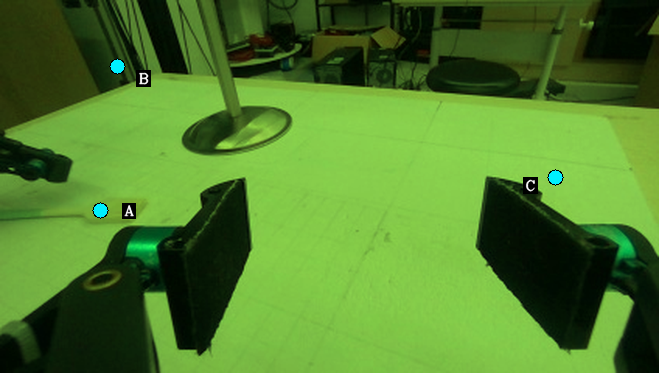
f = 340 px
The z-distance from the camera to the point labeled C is 0.311 meters.
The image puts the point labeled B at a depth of 2.090 meters.
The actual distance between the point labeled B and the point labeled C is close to 2.462 meters.
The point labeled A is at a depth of 0.327 meters.
